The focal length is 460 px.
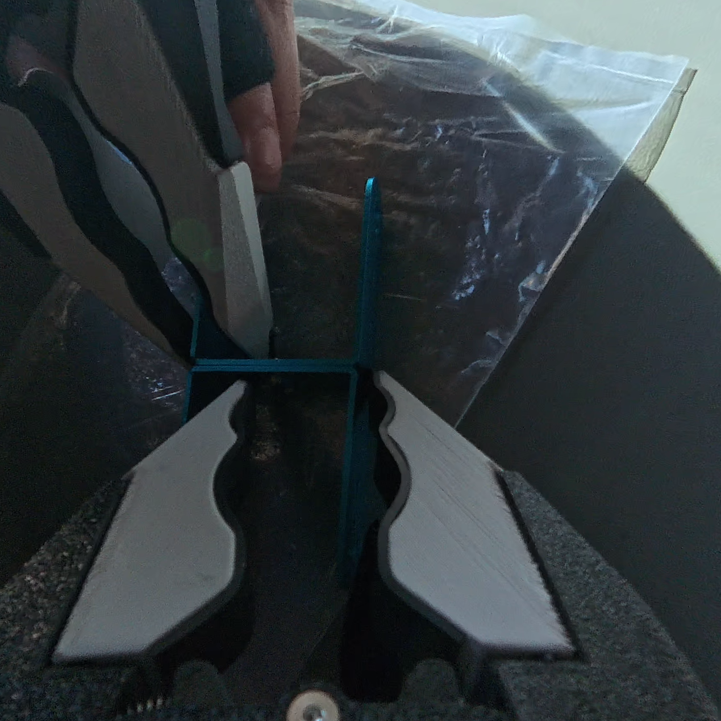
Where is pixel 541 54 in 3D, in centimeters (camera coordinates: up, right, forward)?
(10.1, 5.9, 17.9)

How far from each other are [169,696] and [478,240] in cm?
15.2

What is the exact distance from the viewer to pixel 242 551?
0.07 metres

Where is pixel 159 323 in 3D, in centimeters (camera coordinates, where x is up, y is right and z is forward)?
(1.1, -6.6, 14.7)

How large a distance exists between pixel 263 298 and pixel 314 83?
0.10 m

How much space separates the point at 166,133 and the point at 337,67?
10.4 centimetres

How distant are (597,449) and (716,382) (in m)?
0.04

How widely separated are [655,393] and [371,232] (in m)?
0.10

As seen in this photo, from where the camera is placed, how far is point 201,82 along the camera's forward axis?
11.1 cm

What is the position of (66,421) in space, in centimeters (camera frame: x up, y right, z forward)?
(-2.6, -12.4, 18.0)

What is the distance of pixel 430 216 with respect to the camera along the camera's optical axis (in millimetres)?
170

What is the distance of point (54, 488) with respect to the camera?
0.17 meters

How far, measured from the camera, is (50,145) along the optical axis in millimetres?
124

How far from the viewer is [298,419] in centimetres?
15.8

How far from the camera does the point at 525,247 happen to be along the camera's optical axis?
0.527ft

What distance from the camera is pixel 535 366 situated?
0.489ft

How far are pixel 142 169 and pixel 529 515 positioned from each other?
12.3 centimetres

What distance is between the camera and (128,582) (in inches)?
2.53
